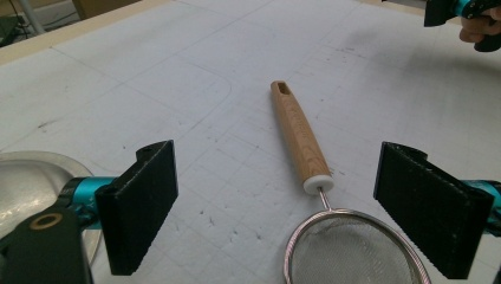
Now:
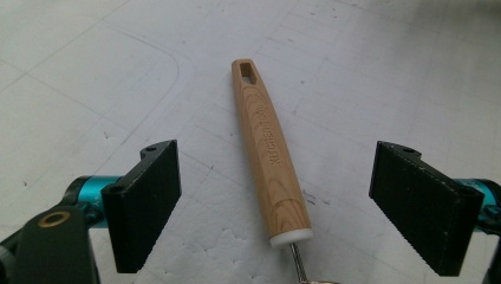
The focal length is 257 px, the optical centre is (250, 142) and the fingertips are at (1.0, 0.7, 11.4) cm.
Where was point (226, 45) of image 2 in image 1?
[264, 74]
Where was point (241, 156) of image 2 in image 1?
[278, 141]
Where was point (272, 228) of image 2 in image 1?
[305, 174]
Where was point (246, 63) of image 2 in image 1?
[282, 83]
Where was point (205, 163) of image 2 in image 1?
[252, 144]
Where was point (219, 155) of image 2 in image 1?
[262, 139]
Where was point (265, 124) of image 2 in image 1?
[298, 117]
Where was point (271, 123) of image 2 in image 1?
[302, 117]
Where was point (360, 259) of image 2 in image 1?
[368, 209]
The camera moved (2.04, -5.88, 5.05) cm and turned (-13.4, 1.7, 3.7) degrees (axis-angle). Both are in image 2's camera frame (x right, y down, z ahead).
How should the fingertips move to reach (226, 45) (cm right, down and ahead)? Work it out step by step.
Match in image 1: (264, 74)
Lens distortion: small
Without the rotation = (264, 74) rotated by (13.4, -1.7, -3.7) degrees = (250, 4)
Shift in y = 4 − 45 = -41 px
Pixels from centre = 4 − 142 = -138 px
Depth = (focal length × move down − pixels from centre × move ahead) ÷ shift = (257 × (-5.88) − (-138) × 5.05) ÷ (-41) = (-1511.16 − (-696.9)) ÷ (-41) = -814.26 ÷ (-41) = 19.9 cm
Right of the camera = (x − centre x) × depth ÷ focal length = (226 − 250) × 19.9 ÷ 257 = -1.9 cm
Down from the camera = (y − centre y) × depth ÷ focal length = (45 − 142) × 19.9 ÷ 257 = -7.5 cm
Offset = (right, down, depth) − fingertips = (-1.9, -7.5, 19.9) − (1.0, 0.7, 11.4) = (-2.9, -8.2, 8.5) cm
If I closed now, would that point be between the fingertips? no
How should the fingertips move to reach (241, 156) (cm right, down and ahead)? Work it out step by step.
Match in image 1: (278, 141)
Lens distortion: small
Without the rotation = (278, 141) rotated by (13.4, -1.7, -3.7) degrees = (269, 78)
Shift in y = 78 − 156 = -78 px
Pixels from centre = 78 − 142 = -64 px
Depth = (focal length × move down − pixels from centre × move ahead) ÷ shift = (257 × (-5.88) − (-64) × 5.05) ÷ (-78) = (-1511.16 − (-323.2)) ÷ (-78) = -1187.96 ÷ (-78) = 15.2 cm
Right of the camera = (x − centre x) × depth ÷ focal length = (241 − 250) × 15.2 ÷ 257 = -0.5 cm
Down from the camera = (y − centre y) × depth ÷ focal length = (156 − 142) × 15.2 ÷ 257 = 0.8 cm
Offset = (right, down, depth) − fingertips = (-0.5, 0.8, 15.2) − (1.0, 0.7, 11.4) = (-1.5, 0.1, 3.8) cm
If I closed now, would that point be between the fingertips? no
